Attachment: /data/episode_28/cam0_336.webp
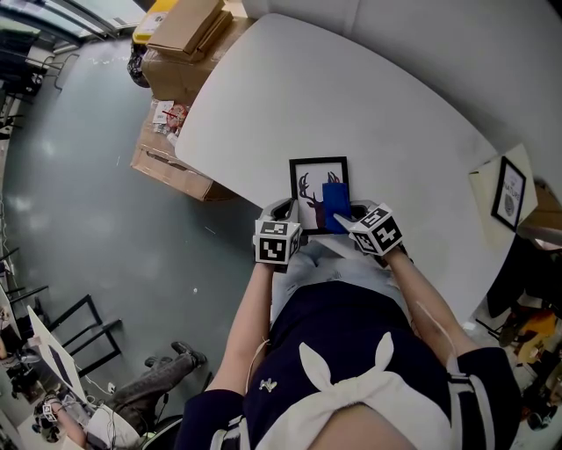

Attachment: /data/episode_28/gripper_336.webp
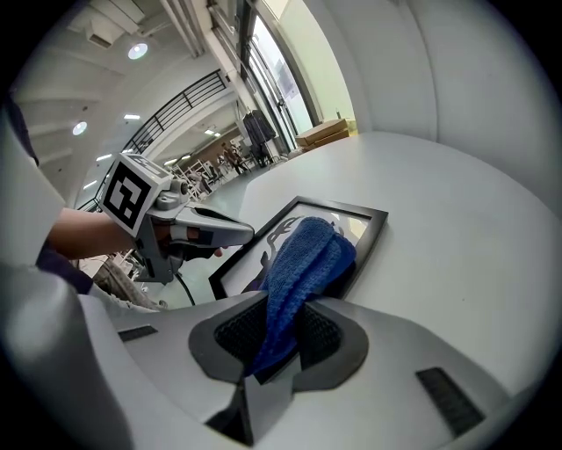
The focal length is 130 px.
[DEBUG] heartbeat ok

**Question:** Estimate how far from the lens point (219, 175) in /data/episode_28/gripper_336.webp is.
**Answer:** ~441.4 centimetres

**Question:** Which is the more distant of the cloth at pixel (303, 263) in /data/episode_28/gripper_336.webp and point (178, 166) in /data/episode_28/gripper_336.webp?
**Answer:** point (178, 166) in /data/episode_28/gripper_336.webp

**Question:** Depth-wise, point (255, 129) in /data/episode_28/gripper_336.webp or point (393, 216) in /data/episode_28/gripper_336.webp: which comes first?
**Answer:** point (393, 216) in /data/episode_28/gripper_336.webp

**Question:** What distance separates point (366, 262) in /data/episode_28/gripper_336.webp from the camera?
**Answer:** ~11.3 centimetres

